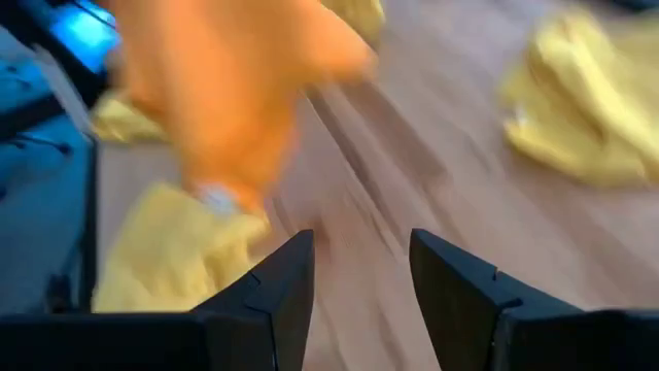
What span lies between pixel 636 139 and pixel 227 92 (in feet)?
1.19

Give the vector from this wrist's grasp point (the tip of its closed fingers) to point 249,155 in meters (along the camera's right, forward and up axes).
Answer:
(-0.073, 0.133, 0.041)

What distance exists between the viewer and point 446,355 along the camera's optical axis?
8.1 centimetres

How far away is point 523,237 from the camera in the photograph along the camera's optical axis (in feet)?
1.00

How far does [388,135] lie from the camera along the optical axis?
40.5 centimetres

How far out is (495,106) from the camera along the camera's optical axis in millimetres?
394

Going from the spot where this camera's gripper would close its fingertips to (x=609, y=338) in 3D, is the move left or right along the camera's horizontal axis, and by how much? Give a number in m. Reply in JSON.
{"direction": "right", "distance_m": 0.021}

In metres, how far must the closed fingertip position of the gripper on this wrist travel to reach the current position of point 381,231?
0.23

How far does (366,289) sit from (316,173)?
14.9 centimetres

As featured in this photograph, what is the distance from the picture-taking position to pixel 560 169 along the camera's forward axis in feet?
1.08

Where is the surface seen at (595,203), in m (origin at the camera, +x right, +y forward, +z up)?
(0.241, 0.307, -0.016)

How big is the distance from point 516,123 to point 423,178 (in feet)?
0.40

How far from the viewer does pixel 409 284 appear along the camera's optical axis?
0.996 ft

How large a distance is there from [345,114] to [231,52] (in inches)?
9.32

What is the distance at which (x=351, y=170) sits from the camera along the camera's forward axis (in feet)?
1.27

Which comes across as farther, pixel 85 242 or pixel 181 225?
pixel 85 242

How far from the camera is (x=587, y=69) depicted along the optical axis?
0.34 meters

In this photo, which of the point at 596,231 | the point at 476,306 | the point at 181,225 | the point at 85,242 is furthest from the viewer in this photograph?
the point at 85,242

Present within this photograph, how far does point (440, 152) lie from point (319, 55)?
207 mm

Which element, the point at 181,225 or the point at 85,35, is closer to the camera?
the point at 181,225

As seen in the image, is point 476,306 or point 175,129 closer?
point 476,306

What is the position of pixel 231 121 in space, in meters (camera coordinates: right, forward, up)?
(-0.070, 0.225, 0.044)

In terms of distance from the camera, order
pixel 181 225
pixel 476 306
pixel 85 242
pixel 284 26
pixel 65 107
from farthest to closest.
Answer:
1. pixel 65 107
2. pixel 85 242
3. pixel 181 225
4. pixel 284 26
5. pixel 476 306

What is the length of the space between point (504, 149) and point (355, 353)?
10.10 inches

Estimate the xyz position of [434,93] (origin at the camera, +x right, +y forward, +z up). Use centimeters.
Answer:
(12.6, 42.8, 11.9)

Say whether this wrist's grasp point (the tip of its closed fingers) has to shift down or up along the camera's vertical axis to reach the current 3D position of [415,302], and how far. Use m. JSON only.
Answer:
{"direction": "down", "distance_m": 0.084}

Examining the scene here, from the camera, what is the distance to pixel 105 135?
0.49 metres
